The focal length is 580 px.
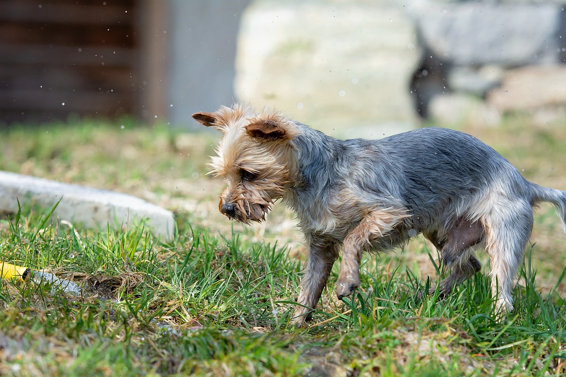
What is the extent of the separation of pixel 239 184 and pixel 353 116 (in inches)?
231

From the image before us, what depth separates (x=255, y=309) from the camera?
3.29 metres

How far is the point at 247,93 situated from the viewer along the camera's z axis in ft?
28.6

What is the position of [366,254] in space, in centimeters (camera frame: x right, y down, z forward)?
(54, 43, 377)

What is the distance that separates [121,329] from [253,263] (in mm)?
1211

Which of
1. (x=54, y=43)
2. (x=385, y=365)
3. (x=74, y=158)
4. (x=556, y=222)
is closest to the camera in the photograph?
(x=385, y=365)

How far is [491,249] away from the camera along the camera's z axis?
11.0ft

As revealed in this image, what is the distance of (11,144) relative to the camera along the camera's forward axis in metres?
7.48

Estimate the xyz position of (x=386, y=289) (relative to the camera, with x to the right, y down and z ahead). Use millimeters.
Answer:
(593, 579, 3320)

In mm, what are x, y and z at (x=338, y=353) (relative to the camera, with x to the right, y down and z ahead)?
(246, 733, 2572)

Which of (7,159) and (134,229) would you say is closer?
(134,229)

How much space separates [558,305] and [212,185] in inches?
151

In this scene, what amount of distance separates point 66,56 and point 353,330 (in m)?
10.9

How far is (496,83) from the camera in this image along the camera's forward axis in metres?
9.02

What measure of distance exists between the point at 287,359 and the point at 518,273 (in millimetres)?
1971

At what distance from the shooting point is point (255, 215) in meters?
3.07

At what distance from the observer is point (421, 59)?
29.9 ft

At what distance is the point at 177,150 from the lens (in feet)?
25.7

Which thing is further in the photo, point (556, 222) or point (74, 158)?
point (74, 158)

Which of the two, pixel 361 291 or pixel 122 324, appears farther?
pixel 361 291

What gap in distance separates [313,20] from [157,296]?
6304mm

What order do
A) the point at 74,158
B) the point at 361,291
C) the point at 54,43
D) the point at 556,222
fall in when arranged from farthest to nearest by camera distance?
the point at 54,43 → the point at 74,158 → the point at 556,222 → the point at 361,291

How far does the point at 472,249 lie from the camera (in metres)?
3.48
